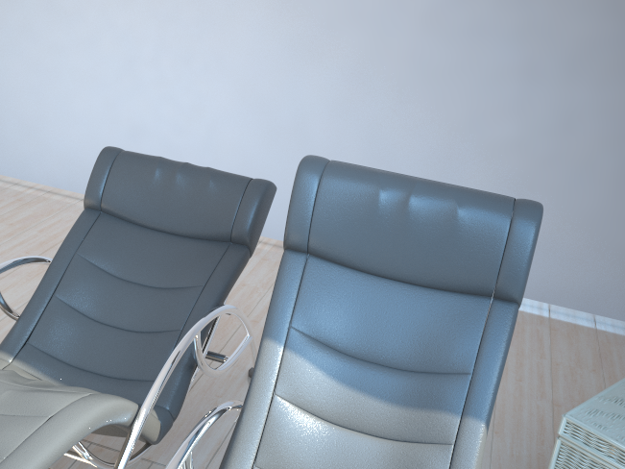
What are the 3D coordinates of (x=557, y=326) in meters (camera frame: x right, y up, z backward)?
(1.34, -0.50, -4.83)

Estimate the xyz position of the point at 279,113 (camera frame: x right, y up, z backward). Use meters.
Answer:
(-0.19, 0.72, -5.03)

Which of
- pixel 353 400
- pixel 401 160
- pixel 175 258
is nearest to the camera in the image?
pixel 353 400

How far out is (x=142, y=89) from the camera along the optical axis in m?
5.20

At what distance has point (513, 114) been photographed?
15.5ft

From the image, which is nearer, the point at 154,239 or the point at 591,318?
the point at 154,239

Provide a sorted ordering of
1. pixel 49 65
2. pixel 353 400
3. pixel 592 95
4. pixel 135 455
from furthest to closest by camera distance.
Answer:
pixel 49 65 > pixel 592 95 > pixel 135 455 > pixel 353 400

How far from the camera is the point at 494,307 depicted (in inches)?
99.1

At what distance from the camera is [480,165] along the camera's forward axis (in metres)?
4.84

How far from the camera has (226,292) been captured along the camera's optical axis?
10.3ft

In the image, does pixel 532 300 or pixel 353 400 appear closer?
pixel 353 400

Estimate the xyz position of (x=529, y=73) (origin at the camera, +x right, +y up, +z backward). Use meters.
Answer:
(1.17, 0.87, -4.62)

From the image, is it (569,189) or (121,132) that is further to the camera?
(121,132)

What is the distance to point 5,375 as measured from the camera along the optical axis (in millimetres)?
2408

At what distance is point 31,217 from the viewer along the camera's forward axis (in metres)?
5.13

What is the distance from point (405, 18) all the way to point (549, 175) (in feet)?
3.84

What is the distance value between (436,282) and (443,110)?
2.42 m

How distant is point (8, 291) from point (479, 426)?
269 centimetres

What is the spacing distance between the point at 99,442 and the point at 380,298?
4.33 feet

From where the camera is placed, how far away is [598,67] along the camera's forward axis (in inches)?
178

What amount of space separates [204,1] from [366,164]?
1354mm

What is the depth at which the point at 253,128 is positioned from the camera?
5.10 m

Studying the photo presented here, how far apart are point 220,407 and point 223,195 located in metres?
1.11
